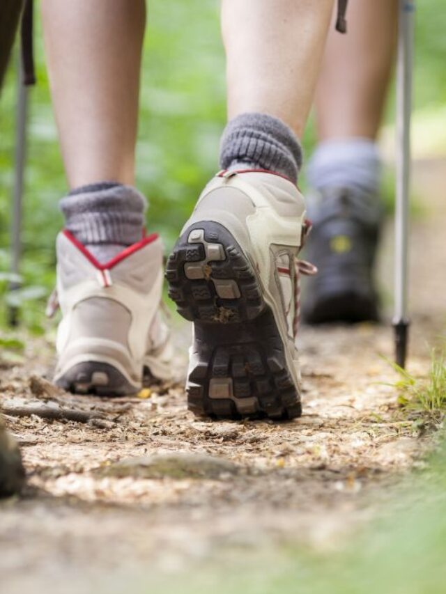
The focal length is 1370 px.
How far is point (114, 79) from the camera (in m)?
1.487
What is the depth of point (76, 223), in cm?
148.0
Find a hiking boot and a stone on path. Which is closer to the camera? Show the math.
Hiking boot: pixel (241, 296), depth ≈ 122.8 cm
Stone on path: pixel (171, 467), depth ≈ 108.6 cm
Compare the depths: 108.6 < 122.8
Closer: stone on path
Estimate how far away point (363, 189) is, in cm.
213.9
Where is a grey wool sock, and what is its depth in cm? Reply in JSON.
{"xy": [104, 217], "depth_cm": 146.6}
